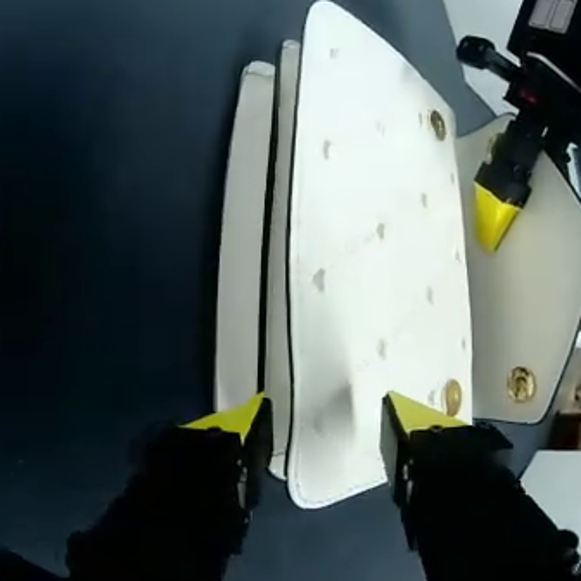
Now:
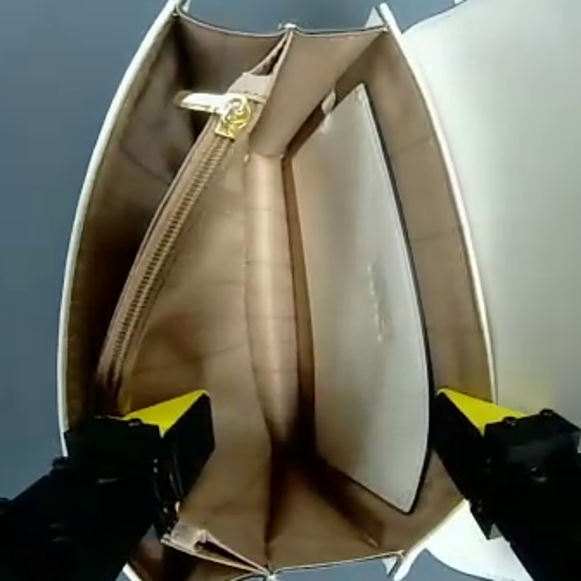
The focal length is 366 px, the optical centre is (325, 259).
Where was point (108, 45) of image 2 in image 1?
out of view
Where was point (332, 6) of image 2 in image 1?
out of view
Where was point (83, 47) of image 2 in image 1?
out of view
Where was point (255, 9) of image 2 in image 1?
out of view
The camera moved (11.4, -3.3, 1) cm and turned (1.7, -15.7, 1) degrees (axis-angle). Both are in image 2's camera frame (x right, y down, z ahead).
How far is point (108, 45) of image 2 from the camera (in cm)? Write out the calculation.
Match in image 1: out of view, so can't triangulate
Estimated depth: about 16.7 cm
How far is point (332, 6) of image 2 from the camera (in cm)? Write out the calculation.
Match in image 1: out of view, so can't triangulate
Estimated depth: about 26.0 cm
